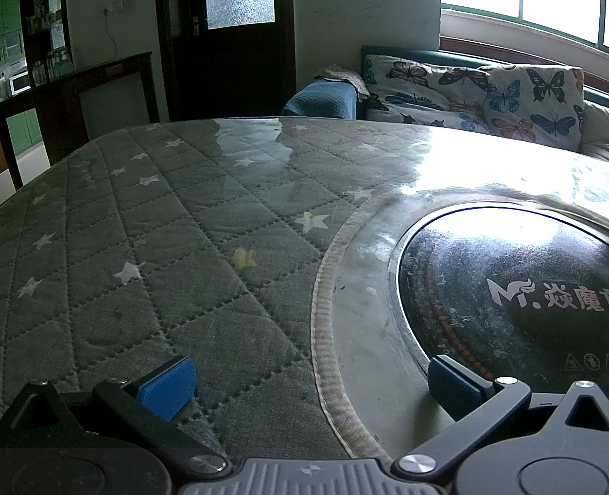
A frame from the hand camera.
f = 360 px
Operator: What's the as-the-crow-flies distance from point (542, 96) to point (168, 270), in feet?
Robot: 6.2 ft
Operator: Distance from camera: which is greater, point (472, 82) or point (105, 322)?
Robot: Point (472, 82)
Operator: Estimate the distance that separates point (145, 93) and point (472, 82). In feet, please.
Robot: 6.4 ft
